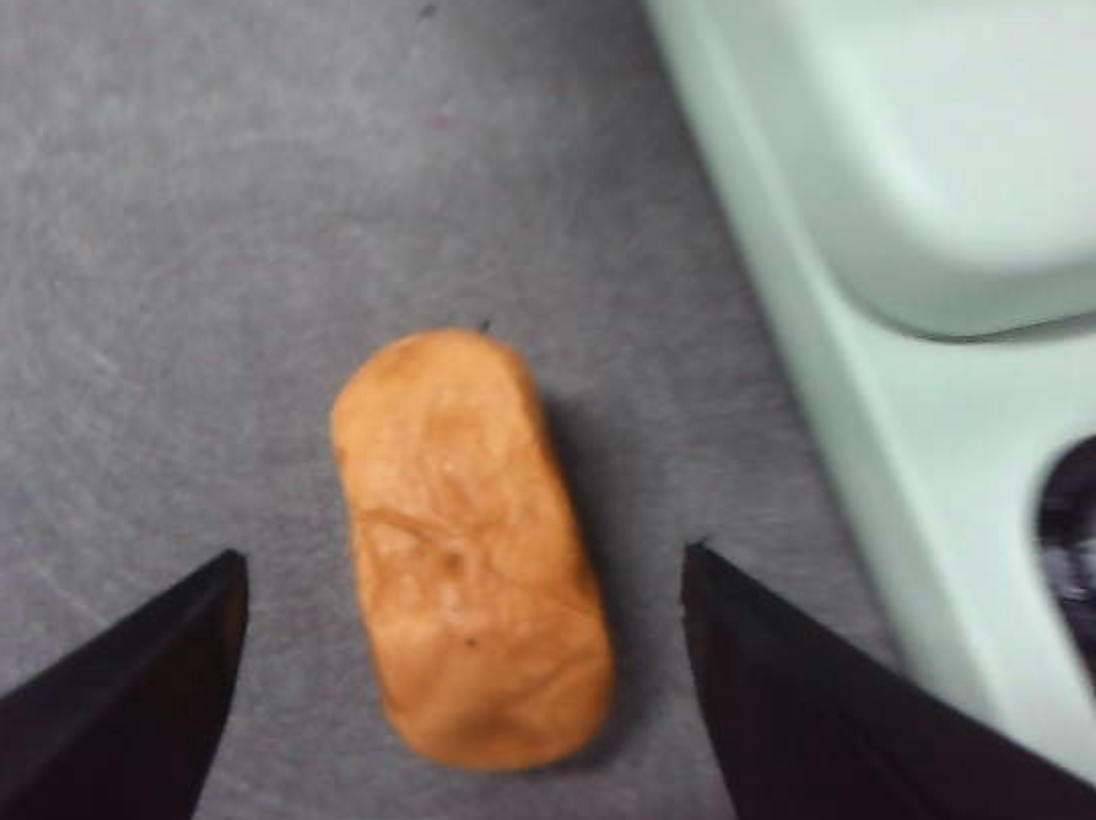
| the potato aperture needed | 4.6 centimeters. |
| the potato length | 9.3 centimeters. |
